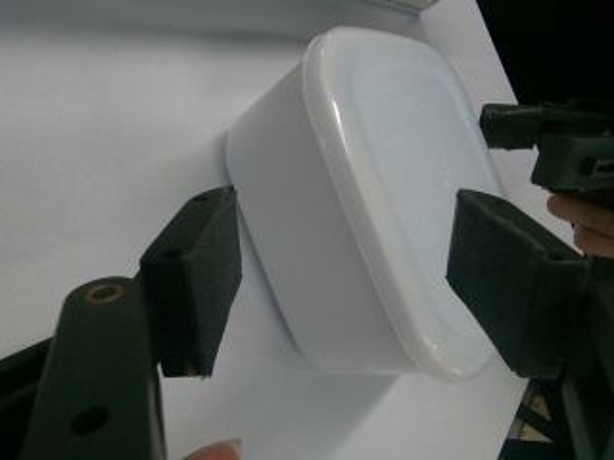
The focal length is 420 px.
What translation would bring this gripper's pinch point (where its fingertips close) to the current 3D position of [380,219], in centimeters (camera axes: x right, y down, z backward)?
(1.4, 0.1, -1.5)

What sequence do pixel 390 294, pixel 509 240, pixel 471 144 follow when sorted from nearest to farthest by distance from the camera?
pixel 509 240, pixel 390 294, pixel 471 144

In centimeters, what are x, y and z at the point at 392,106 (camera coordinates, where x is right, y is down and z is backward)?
(3.0, -4.3, -14.4)

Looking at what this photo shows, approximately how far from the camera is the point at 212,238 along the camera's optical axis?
0.086 metres

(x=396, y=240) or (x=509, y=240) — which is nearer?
(x=509, y=240)

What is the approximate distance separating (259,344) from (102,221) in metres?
0.070

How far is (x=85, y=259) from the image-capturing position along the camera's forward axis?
12.3 cm

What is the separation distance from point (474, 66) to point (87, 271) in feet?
1.443

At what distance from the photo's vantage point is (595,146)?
0.177 meters

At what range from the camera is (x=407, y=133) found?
0.478 ft

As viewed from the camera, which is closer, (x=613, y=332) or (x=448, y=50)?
(x=613, y=332)

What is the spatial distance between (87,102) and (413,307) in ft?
0.402

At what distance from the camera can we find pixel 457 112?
185 mm

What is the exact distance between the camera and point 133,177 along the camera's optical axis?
14.1cm

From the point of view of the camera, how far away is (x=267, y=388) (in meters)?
0.153

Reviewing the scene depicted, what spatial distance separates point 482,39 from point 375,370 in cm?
47.2

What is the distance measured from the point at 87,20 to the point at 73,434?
0.482 ft

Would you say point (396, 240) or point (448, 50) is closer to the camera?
point (396, 240)

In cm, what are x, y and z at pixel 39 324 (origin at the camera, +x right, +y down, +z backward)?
(-7.1, 2.5, -11.1)

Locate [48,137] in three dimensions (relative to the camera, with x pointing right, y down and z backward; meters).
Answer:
(-0.077, -0.028, -0.126)

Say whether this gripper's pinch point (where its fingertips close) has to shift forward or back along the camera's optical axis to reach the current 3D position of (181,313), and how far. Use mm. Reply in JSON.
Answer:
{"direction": "back", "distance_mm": 32}

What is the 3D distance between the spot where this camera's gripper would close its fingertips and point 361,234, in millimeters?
18

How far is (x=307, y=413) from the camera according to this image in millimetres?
163

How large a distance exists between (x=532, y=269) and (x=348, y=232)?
5.8 cm

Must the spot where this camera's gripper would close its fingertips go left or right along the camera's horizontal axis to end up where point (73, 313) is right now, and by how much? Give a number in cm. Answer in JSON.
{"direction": "left", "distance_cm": 4.4}

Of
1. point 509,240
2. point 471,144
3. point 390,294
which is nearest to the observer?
point 509,240

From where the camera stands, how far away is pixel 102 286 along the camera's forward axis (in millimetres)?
74
